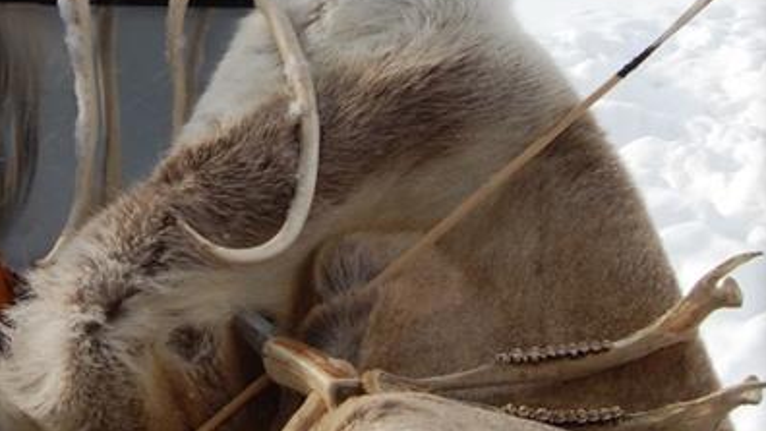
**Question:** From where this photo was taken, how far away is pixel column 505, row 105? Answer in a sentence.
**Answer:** It's roughly 2.10 metres from the lens.

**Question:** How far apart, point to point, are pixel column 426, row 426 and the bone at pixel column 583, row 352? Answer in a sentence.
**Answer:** I'd say 0.20 metres.

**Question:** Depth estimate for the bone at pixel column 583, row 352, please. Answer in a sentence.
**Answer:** The bone at pixel column 583, row 352 sits about 2.01 metres away.

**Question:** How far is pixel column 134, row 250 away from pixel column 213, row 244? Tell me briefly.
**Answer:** Roughly 0.08 metres.

